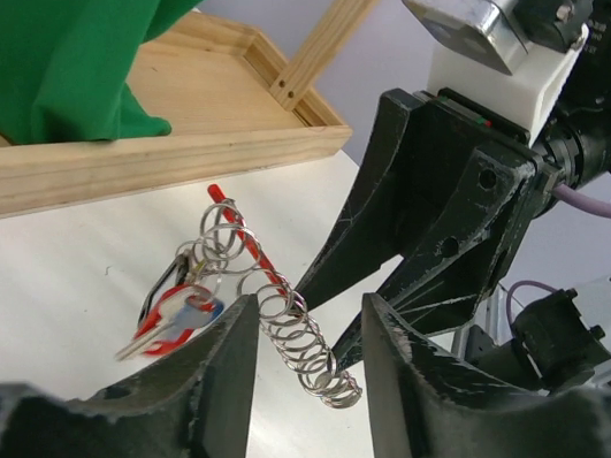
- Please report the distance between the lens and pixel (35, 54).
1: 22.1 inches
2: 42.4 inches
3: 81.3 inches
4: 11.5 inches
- 4: 11.5 inches
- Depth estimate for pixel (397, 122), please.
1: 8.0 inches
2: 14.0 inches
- 1: 8.0 inches
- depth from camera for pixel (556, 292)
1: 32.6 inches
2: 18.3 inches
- 2: 18.3 inches
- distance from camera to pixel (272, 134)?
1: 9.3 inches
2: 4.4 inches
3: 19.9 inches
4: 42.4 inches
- 3: 19.9 inches
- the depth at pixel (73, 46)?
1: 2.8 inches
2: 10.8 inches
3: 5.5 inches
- 2: 10.8 inches
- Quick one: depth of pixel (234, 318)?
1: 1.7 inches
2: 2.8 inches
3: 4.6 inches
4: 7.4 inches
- 3: 4.6 inches
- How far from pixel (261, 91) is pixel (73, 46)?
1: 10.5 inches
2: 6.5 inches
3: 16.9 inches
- 3: 16.9 inches
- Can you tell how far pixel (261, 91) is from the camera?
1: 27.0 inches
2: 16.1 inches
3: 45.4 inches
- 1: 27.0 inches
